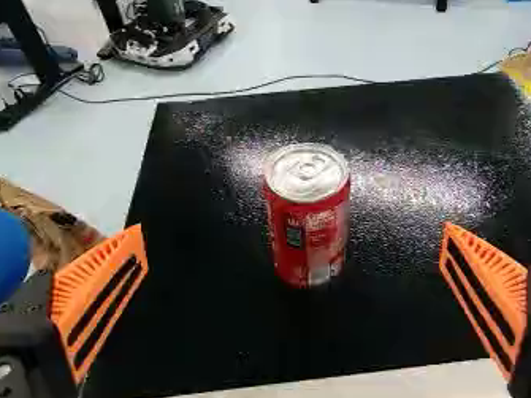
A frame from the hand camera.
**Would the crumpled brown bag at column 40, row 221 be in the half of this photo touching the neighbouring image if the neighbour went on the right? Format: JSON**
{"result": "no"}

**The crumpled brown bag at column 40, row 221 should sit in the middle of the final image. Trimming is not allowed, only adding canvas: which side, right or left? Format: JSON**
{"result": "left"}

